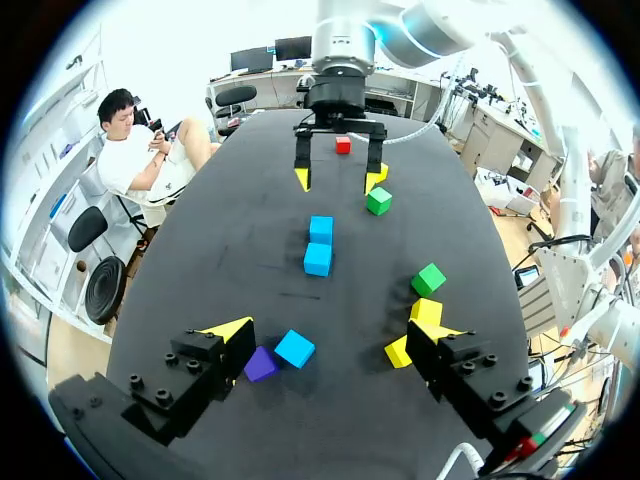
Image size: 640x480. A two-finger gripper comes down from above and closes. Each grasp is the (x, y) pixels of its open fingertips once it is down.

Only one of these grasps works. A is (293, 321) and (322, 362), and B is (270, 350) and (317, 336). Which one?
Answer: A

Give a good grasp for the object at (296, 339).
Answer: [[278, 337], [317, 364]]

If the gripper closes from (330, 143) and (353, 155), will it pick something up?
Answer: Yes

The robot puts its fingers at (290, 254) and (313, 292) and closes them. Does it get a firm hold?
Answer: No

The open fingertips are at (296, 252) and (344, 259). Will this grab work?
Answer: Yes

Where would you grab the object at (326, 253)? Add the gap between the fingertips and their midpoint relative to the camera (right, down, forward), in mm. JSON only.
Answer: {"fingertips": [[299, 260], [337, 266]], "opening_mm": 51, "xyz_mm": [-15, 25, 278]}

